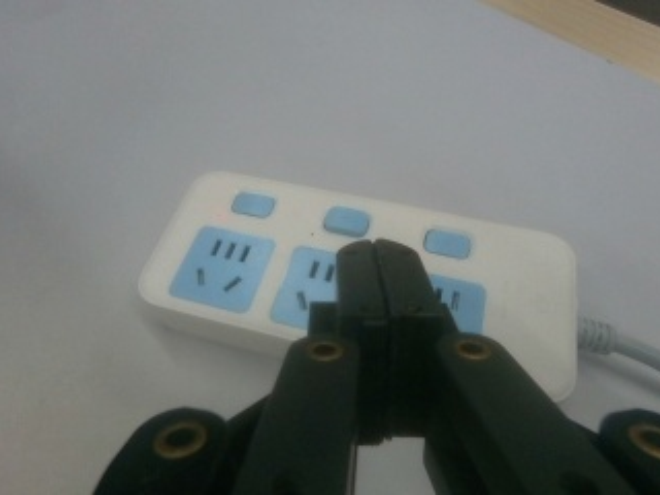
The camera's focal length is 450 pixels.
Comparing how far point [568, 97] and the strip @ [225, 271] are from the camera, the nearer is the strip @ [225, 271].
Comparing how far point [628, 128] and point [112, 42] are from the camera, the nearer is point [628, 128].
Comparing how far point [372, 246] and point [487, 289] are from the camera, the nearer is point [372, 246].
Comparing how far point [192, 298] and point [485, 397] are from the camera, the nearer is point [485, 397].
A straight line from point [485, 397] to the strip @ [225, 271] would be 134 millimetres long.
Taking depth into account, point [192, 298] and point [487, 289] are 113 millimetres apart.
